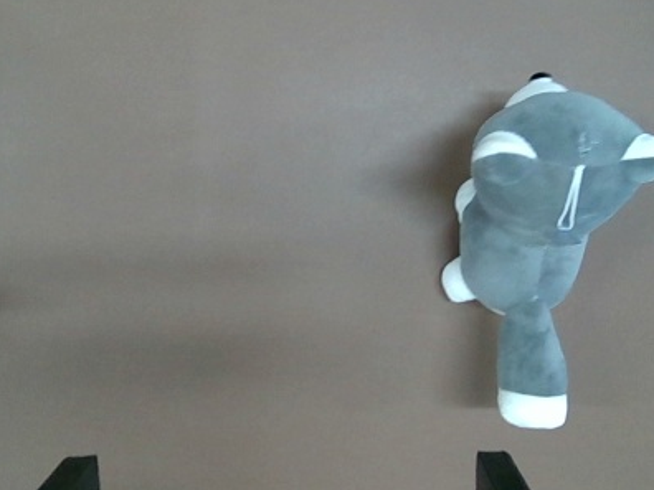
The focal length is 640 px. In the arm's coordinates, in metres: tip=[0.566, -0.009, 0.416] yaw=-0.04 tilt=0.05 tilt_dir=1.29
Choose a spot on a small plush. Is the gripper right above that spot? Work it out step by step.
Small plush: at (560, 159)
Going straight down, the gripper lands at: (309, 267)
Error right in the image ~ 0.170 m
Error up in the image ~ 0.089 m
Image right, in the arm's axes = (cos(yaw), sin(yaw)) = (cos(-0.04), sin(-0.04)) = (0.999, -0.040)
Image up, in the arm's axes = (-sin(yaw), cos(yaw)) = (0.040, 0.999)
Move = error right * image right + error up * image up = 0.170 * (0.999, -0.040) + 0.089 * (0.040, 0.999) = (0.173, 0.082) m
Target = tip + move = (0.566, -0.009) + (0.173, 0.082) = (0.739, 0.073) m
Length of the move = sqrt(0.173**2 + 0.082**2) = 0.191 m
Lined up (within 0.02 m)? 0.191 >= 0.02, so no
